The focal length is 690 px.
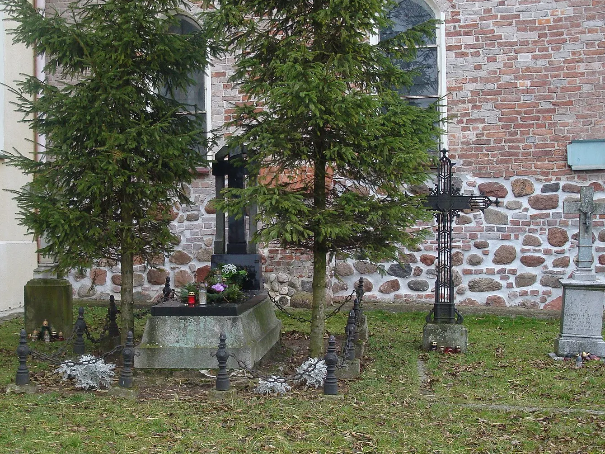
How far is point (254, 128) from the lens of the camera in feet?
21.7

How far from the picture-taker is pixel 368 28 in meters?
6.56

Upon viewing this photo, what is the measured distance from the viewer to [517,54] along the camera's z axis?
11.6m

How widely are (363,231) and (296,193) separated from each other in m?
0.78

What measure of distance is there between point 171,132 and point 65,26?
149 cm

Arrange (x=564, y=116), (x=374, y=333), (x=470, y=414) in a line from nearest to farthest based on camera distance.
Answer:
(x=470, y=414) → (x=374, y=333) → (x=564, y=116)

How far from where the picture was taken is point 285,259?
11.8m

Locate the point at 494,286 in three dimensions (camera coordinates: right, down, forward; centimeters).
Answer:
(314, 98, 1155)

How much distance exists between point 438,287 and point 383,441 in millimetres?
3708

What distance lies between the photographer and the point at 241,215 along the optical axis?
6.94 metres

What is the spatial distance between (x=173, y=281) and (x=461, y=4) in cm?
677

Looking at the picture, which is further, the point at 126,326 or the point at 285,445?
the point at 126,326

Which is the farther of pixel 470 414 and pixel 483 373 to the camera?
pixel 483 373

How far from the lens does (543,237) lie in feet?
37.7

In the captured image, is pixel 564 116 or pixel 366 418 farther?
pixel 564 116

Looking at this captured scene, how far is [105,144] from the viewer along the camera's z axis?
22.4 feet

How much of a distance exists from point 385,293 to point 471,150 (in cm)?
276

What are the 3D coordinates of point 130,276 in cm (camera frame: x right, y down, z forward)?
(-191, 55, 750)

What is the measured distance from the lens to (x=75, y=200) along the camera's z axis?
712cm

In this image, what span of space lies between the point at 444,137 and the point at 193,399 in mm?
7566

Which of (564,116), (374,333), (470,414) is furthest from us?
(564,116)

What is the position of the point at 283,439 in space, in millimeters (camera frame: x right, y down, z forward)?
(-129, 1474, 4718)

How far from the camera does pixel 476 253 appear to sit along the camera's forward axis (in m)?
11.6
